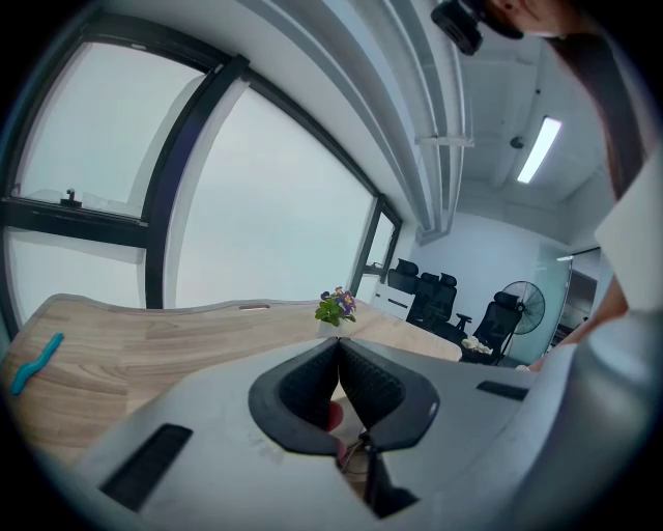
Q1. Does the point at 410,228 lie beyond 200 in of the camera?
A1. Nope.

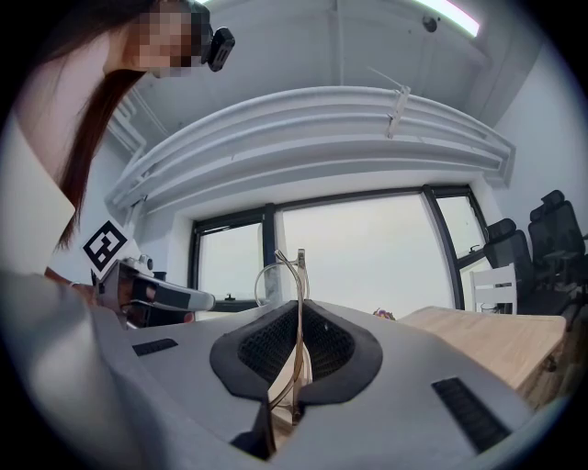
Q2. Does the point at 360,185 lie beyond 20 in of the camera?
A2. Yep.

